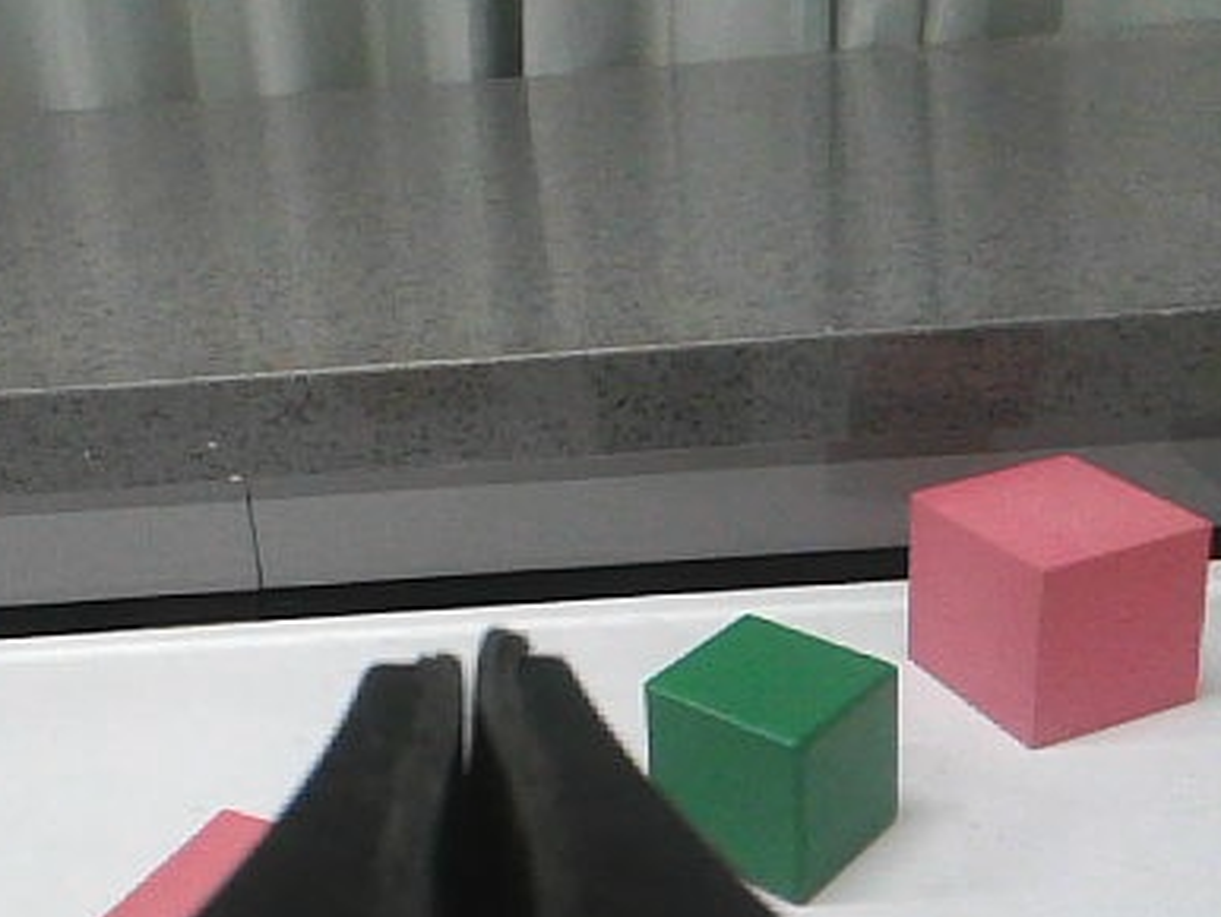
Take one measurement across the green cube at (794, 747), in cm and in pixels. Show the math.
Physical size ≈ 6.9 cm
Edges: (701, 646), (877, 837)
Size in the image = √((877 - 701)² + (837 - 646)²) = 260 px
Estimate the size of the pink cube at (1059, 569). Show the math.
Physical size ≈ 9.2 cm
Edges: (1054, 742), (1063, 457)
Size in the image = √((1063 - 1054)² + (742 - 457)²) = 285 px
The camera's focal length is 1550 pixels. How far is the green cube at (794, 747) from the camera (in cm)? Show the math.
Distance = focal length · physical size / size in the image = 1550 · 6.9 / 260 = 41.1 cm
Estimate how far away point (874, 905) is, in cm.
40.5
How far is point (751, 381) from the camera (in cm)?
53.3
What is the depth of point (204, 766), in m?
0.491
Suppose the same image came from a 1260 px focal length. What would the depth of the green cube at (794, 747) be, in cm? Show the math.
Distance = focal length · physical size / size in the image = 1260 · 6.9 / 260 = 33.4 cm
